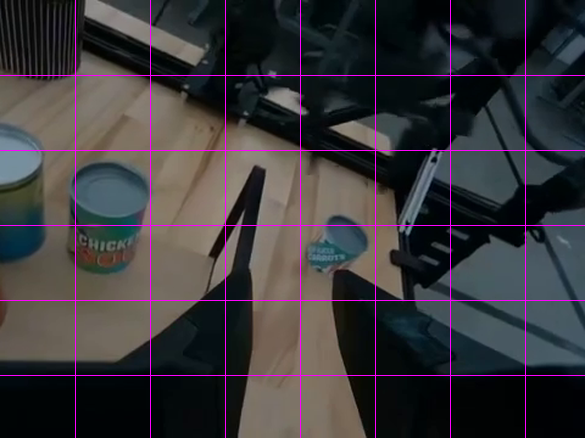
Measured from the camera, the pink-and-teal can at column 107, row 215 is 29.2 cm away.
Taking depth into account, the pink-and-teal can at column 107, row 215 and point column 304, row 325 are 26.6 cm apart.
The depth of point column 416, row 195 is 68.6 cm.
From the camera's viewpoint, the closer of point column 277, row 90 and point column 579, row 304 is point column 277, row 90.
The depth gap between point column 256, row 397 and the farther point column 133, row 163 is 13.3 cm.
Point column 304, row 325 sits 46.7 cm from the camera.
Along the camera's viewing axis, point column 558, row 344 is 205.1 cm out.
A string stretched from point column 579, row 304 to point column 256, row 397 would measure 264.7 cm.
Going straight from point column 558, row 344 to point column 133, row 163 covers 228.7 cm.
